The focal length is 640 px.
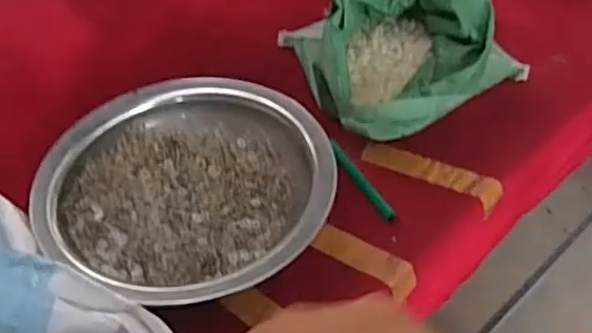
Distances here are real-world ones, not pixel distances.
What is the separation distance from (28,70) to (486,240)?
672mm

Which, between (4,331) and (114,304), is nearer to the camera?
(4,331)

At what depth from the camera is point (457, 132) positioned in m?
0.82

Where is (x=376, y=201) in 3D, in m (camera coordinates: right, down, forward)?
(0.089, 0.038, 0.703)

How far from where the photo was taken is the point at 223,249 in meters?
0.64

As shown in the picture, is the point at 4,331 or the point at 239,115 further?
the point at 239,115

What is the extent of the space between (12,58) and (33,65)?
4.2cm

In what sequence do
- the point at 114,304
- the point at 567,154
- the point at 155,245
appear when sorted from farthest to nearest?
the point at 567,154
the point at 155,245
the point at 114,304

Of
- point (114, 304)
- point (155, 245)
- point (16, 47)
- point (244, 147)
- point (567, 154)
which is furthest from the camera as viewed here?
point (16, 47)

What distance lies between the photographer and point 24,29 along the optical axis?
3.270 ft

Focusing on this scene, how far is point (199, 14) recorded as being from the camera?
0.99 meters

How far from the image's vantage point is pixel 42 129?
837mm

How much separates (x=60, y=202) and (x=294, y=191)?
0.806ft

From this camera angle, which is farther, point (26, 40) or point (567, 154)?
point (26, 40)

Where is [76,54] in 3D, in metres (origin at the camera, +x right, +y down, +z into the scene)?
(-0.322, -0.165, 0.946)

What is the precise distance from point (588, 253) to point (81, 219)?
125.1 centimetres

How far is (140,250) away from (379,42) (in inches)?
16.72

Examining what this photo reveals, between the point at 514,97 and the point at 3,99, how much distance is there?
68.5 centimetres

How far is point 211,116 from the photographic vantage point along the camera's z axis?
0.77m

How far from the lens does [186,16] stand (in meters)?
0.99

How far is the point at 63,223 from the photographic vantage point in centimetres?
64.7

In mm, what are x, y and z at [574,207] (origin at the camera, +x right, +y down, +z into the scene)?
(706, 104, 1605)

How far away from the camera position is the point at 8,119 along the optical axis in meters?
0.85
